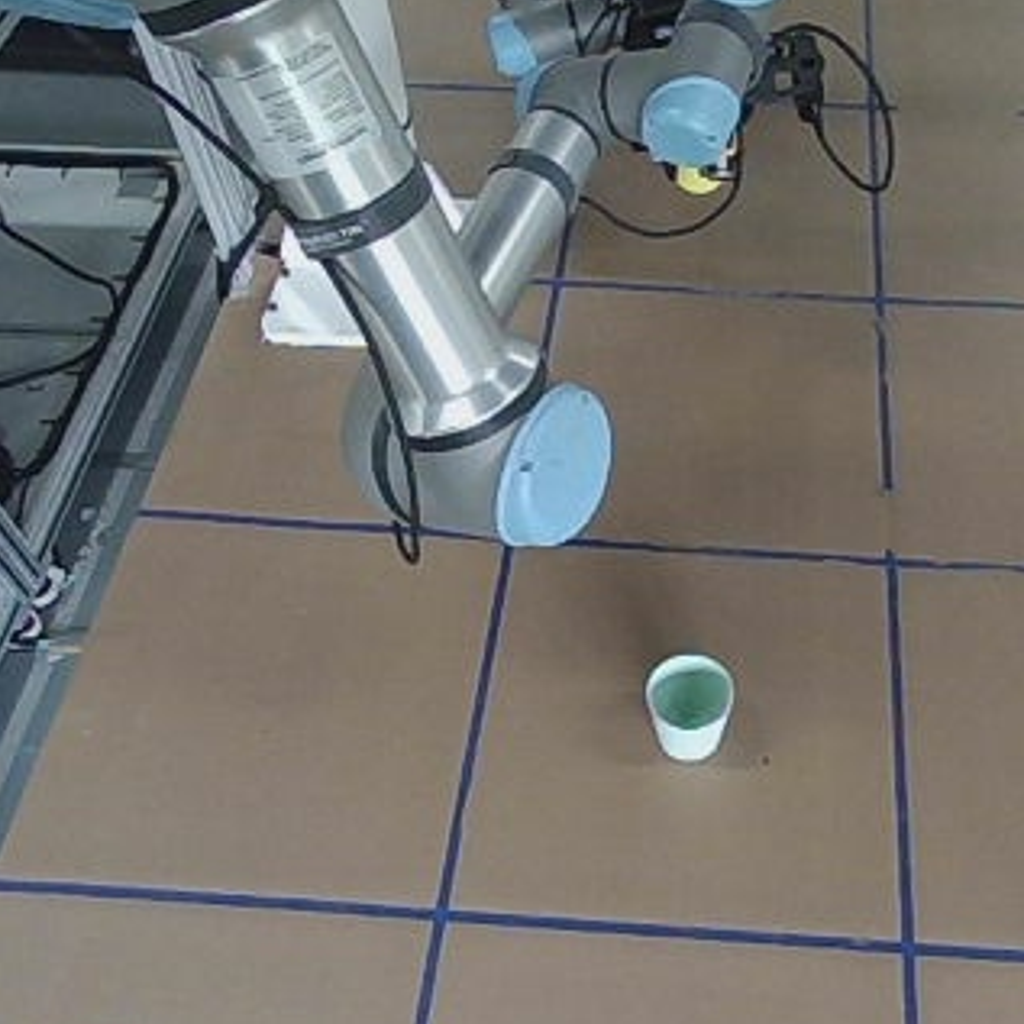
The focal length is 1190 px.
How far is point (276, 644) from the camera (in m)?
1.180
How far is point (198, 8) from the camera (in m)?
0.609
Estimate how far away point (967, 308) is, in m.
1.456
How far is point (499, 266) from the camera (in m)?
0.995
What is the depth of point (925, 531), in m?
1.263
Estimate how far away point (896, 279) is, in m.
1.488
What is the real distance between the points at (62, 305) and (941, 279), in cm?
190.8
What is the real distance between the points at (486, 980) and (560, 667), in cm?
30.7
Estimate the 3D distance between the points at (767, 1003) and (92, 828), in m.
0.614
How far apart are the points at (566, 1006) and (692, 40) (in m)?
0.810
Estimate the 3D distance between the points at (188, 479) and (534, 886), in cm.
61.1
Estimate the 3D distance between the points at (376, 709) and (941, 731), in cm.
53.6
